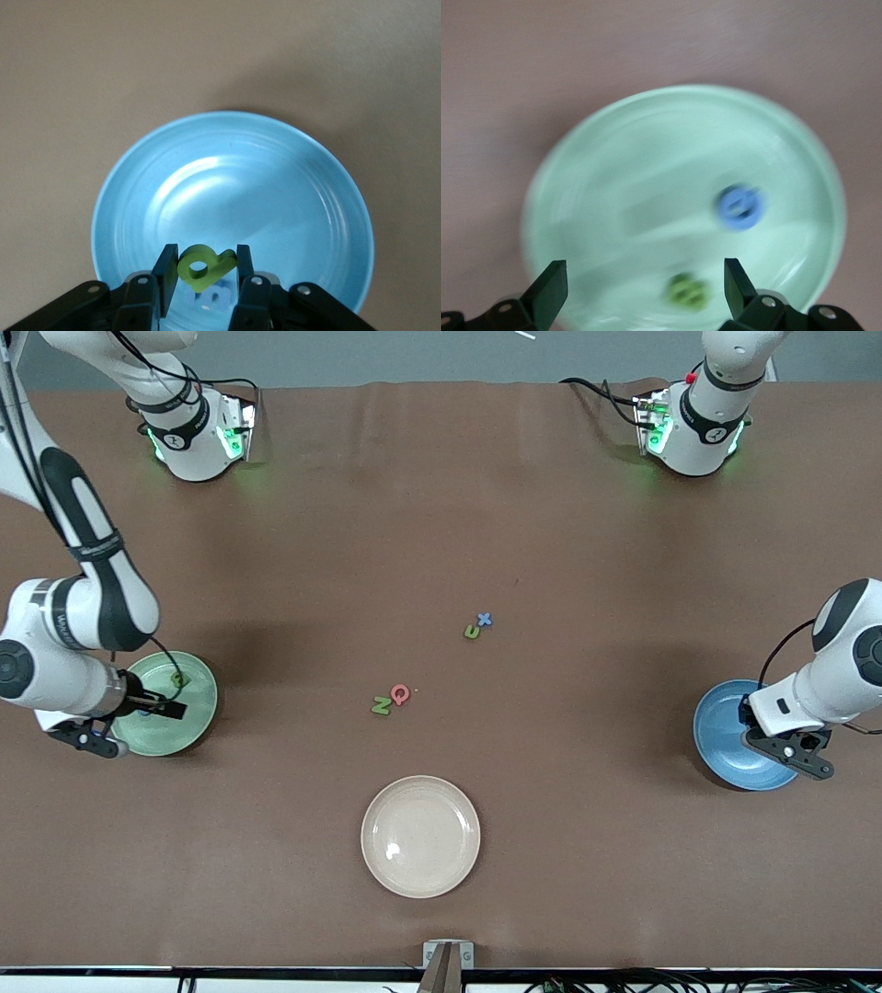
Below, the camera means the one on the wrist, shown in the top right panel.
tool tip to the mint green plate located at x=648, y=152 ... 7 cm
